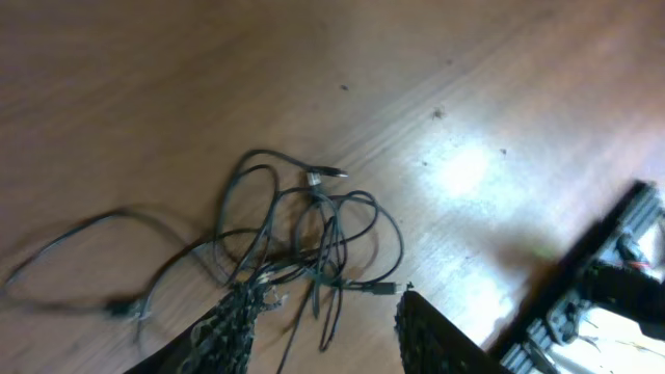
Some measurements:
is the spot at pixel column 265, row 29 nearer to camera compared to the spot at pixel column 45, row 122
Nope

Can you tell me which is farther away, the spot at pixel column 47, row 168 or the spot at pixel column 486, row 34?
The spot at pixel column 486, row 34

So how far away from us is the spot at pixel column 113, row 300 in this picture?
Approx. 267 millimeters

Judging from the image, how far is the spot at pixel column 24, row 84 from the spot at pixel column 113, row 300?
Approx. 170 millimeters

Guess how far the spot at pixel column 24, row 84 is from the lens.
Approx. 231 millimeters

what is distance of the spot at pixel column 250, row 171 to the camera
Approx. 298 millimeters

